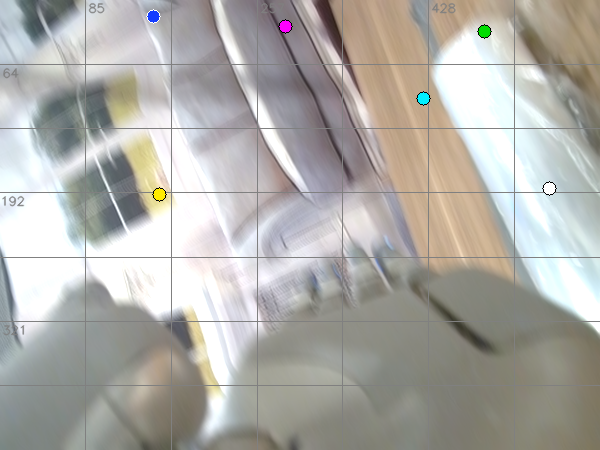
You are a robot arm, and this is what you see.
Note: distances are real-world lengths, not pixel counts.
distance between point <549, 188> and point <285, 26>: 62.0 centimeters.
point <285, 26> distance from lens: 61.1 centimeters.
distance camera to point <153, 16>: 63.9 centimeters.
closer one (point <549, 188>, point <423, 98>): Point <549, 188>.
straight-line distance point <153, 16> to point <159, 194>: 39.8 centimeters.
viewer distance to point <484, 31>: 16.1 centimeters.
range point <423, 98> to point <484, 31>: 16.1 centimeters.
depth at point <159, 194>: 55.8 centimeters.
